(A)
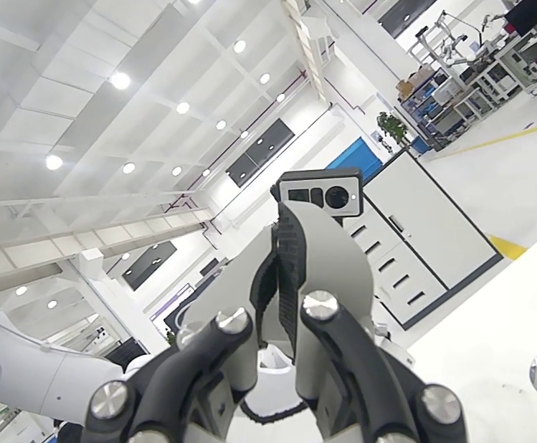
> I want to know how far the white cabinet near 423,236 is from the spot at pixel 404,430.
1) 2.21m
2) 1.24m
1) 2.21m
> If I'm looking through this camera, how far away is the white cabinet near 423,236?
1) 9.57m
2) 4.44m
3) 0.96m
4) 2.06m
4) 2.06m
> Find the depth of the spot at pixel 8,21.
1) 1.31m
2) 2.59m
2) 2.59m
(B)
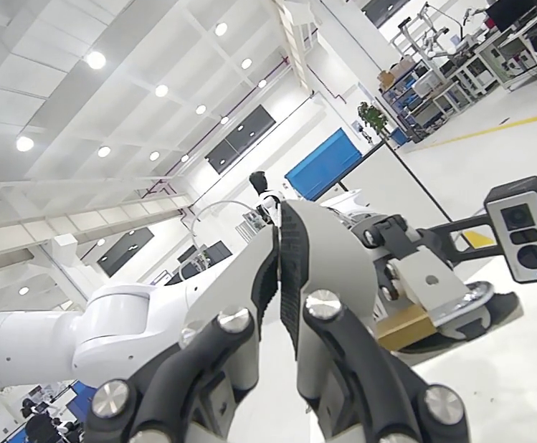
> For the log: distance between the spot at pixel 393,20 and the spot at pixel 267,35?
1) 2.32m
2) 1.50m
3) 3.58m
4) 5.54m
1) 2.32m
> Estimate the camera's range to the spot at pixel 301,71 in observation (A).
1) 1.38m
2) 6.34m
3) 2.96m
2) 6.34m
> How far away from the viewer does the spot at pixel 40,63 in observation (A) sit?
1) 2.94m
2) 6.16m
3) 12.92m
1) 2.94m
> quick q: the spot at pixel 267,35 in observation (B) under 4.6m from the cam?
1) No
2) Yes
1) No
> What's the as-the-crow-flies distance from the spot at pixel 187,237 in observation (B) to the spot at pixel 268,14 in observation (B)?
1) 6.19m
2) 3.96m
2) 3.96m
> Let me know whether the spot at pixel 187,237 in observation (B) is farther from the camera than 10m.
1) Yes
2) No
2) No
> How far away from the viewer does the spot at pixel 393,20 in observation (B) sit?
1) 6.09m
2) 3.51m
1) 6.09m
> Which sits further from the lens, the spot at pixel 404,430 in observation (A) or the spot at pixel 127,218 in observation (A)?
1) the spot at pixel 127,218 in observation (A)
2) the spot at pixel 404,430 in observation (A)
1) the spot at pixel 127,218 in observation (A)
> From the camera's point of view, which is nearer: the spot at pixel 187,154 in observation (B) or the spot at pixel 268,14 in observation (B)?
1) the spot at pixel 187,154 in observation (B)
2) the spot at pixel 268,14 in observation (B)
2) the spot at pixel 268,14 in observation (B)
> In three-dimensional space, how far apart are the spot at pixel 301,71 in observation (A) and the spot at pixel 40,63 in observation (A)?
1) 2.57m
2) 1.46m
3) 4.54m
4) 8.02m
3) 4.54m
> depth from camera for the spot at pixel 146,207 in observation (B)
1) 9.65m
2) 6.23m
2) 6.23m
